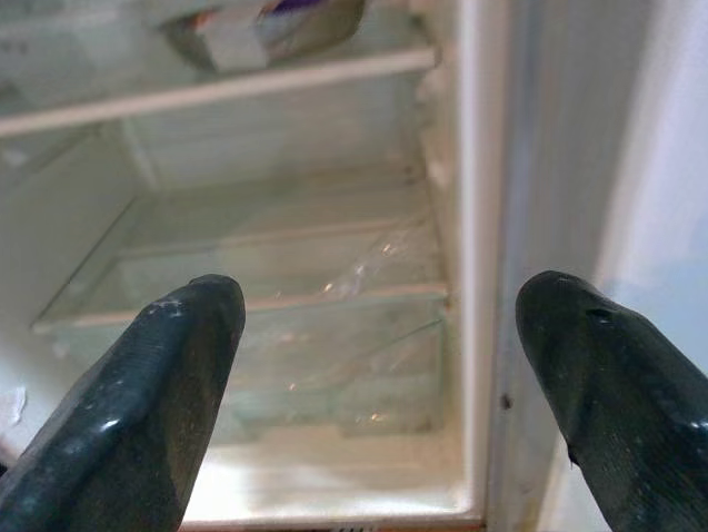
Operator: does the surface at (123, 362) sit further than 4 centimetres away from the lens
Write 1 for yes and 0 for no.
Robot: 1
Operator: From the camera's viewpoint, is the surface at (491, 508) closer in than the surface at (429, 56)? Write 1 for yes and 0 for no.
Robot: 0
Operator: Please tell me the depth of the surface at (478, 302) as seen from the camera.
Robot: 27.5 centimetres.
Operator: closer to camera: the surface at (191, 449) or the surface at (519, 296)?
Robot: The surface at (191, 449).
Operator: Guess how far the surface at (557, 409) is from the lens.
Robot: 8.7 centimetres.
